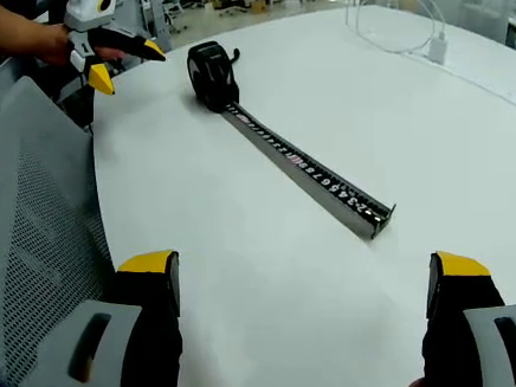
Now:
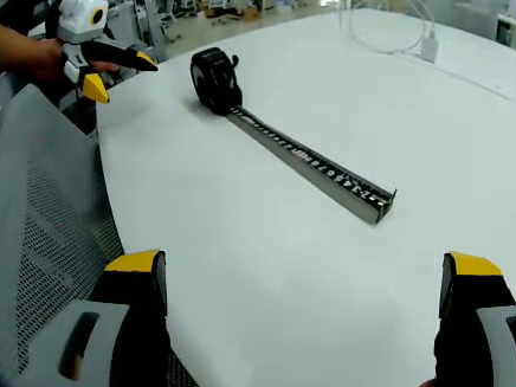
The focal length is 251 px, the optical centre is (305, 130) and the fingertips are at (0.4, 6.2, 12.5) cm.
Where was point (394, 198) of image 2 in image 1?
[392, 213]
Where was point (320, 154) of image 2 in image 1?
[316, 160]
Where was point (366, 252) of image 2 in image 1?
[360, 266]
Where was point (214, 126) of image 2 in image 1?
[209, 123]
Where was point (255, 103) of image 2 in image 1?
[251, 101]
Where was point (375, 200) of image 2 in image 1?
[371, 214]
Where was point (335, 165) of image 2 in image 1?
[331, 173]
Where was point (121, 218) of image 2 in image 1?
[109, 217]
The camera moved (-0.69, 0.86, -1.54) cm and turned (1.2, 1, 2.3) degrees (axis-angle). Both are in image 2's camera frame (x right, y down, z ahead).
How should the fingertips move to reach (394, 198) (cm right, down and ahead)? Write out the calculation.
Same point in image 1: (392, 213)
Lens distortion: too large to triangulate
Depth by eye ≈ 20.8 cm
Right of the camera ≈ 7.9 cm
Down from the camera ≈ 6.0 cm
Offset = (right, down, depth) - fingertips = (7.9, 6.0, 20.8) - (0.4, 6.2, 12.5) = (7.5, -0.2, 8.3) cm
Between the fingers? no
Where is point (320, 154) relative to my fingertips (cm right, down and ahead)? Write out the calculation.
Same point in image 1: (316, 160)
Lens distortion: small
Without the rotation = (316, 160) rotated by (-1.2, -1, -2.3) degrees = (313, 165)
Parallax in y = 165 - 154 = 11 px
Pixels from centre = 165 - 130 = 35 px
Depth = (focal length · move down - pixels from centre · move ahead) / parallax = (251 · 0.86 - 35 · (-1.54)) / 11 = (215.86 - (-53.9)) / 11 = 269.76 / 11 = 24.5 cm
Right of the camera = (x - centre x) · depth / focal length = (320 - 305) · 24.5 / 251 = 1.5 cm
Down from the camera = (y - centre y) · depth / focal length = (154 - 130) · 24.5 / 251 = 2.3 cm
Offset = (right, down, depth) - fingertips = (1.5, 2.3, 24.5) - (0.4, 6.2, 12.5) = (1.1, -3.9, 12.0) cm
Between the fingers? no
